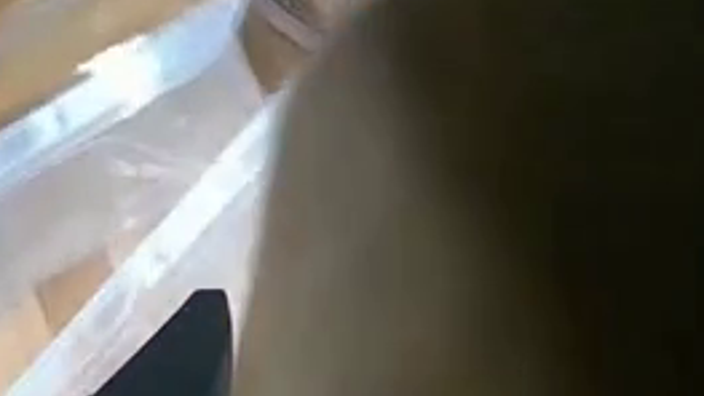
| pixel 145,172 depth (from camera) | 357 mm |
| pixel 159,89 vs pixel 194,311 farther | pixel 159,89 |
| further back: pixel 127,6 or pixel 38,276 | pixel 38,276 |
